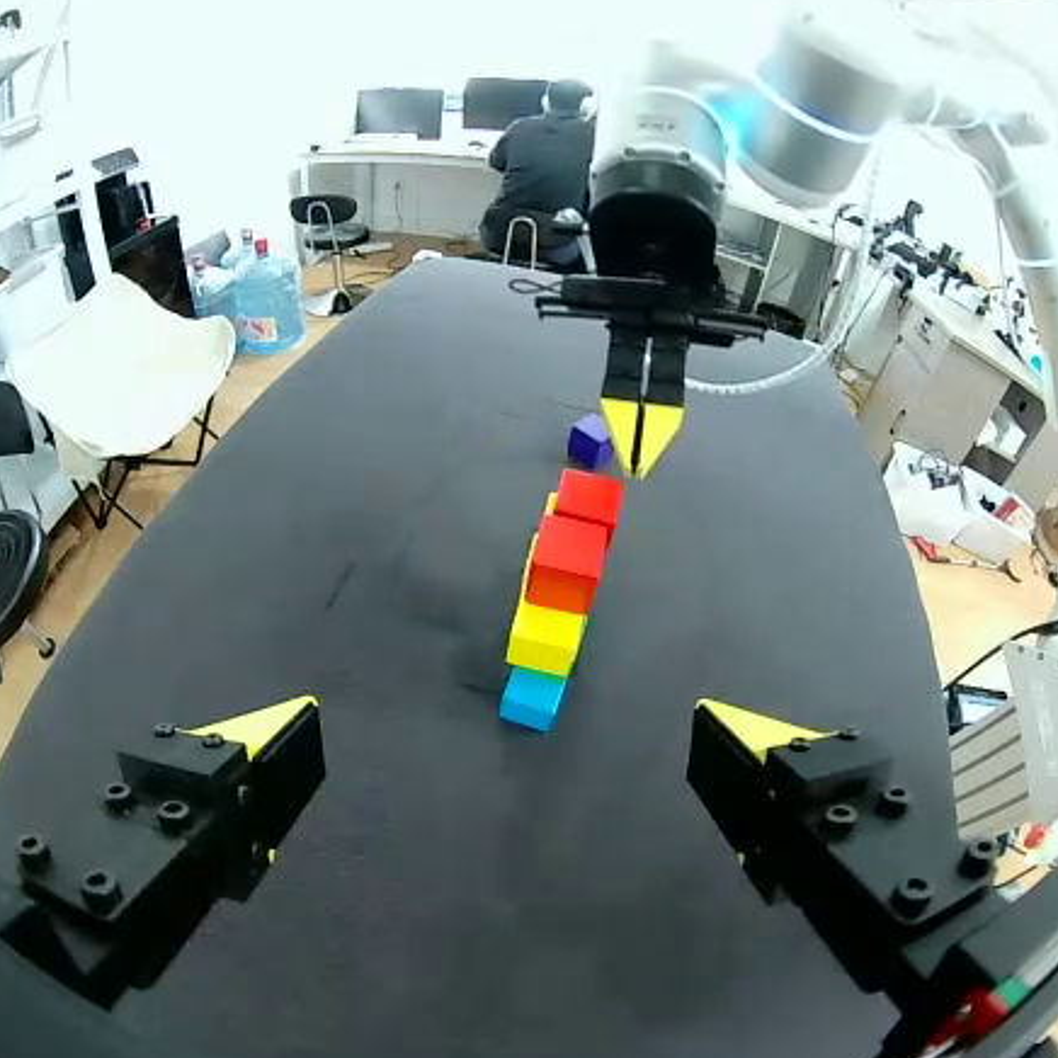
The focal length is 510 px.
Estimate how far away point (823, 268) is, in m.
2.268
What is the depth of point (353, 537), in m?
0.364
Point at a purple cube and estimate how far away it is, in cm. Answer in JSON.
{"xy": [590, 447], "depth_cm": 42.6}
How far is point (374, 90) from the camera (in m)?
2.258
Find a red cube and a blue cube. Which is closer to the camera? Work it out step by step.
Red cube: pixel (569, 547), depth ~ 22.3 cm
Blue cube: pixel (532, 697), depth ~ 26.4 cm
Depths: 22.3 < 26.4
Closer: red cube
